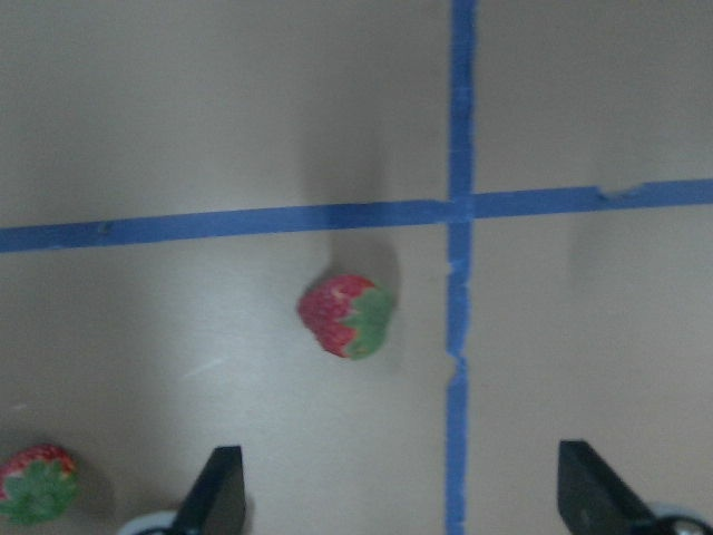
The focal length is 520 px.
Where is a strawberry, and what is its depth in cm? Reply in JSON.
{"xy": [345, 311], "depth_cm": 18.3}
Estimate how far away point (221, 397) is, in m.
0.222
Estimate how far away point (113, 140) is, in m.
0.194
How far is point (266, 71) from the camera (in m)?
0.188
